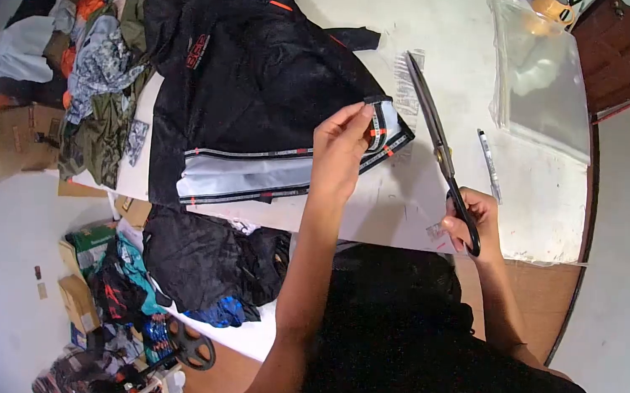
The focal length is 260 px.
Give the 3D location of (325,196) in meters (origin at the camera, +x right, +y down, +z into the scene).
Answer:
(0.013, 0.000, 0.301)

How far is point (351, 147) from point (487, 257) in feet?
0.713

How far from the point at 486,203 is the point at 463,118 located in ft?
0.715

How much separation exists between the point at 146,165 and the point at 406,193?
59.1 cm

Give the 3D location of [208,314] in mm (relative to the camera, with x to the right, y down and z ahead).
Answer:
(-571, 618, 1179)

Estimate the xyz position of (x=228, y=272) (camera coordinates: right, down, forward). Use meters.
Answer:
(-0.428, 0.369, 1.177)

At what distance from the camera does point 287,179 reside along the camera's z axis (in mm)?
459

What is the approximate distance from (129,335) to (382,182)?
6.354 feet

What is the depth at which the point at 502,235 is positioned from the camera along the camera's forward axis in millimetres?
376

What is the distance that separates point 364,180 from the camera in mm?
441

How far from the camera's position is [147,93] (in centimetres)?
54.7

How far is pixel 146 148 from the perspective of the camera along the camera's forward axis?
537mm

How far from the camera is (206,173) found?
47.3 centimetres

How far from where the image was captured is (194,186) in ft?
1.597

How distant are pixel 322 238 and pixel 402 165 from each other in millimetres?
204

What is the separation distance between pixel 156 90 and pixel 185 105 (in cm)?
13.6

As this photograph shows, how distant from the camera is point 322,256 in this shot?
33.3cm

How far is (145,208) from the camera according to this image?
1.216 m
